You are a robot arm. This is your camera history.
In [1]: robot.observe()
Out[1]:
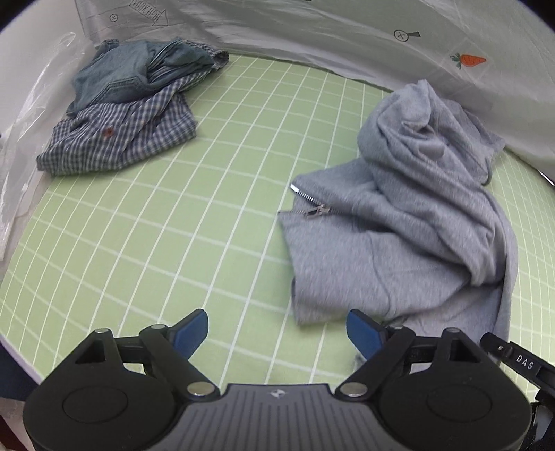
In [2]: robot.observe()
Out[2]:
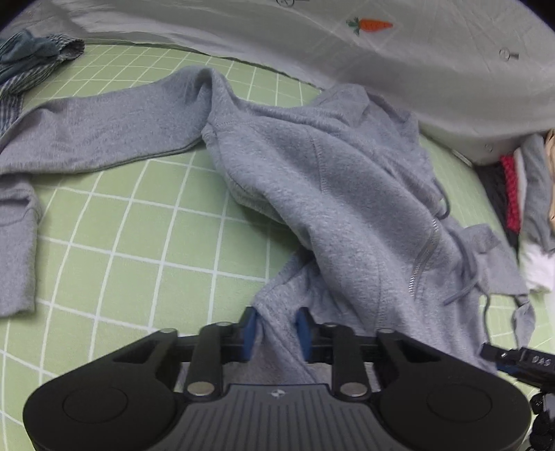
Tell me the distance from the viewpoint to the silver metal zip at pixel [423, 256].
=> 0.204 m
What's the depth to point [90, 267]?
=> 0.150 m
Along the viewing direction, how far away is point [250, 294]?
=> 0.184 m
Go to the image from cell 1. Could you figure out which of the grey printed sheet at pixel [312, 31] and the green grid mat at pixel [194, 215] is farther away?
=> the grey printed sheet
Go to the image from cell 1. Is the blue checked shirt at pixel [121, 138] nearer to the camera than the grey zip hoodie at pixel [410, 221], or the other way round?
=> the grey zip hoodie
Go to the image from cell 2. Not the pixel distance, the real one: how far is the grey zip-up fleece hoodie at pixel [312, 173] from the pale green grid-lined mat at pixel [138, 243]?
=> 0.145 m
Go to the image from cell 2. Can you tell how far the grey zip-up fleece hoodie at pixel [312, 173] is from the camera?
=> 0.200 m
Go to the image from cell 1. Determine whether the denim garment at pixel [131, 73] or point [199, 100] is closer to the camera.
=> the denim garment at pixel [131, 73]
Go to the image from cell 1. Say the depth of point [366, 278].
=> 0.226 m
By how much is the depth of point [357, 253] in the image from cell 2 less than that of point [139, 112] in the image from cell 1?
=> 0.127 m
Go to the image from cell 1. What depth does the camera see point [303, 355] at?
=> 0.226 m
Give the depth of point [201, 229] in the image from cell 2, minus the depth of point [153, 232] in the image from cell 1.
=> -0.072 m
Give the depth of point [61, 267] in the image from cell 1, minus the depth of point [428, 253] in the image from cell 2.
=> 0.039 m
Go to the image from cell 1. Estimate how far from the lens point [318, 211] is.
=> 0.279 m
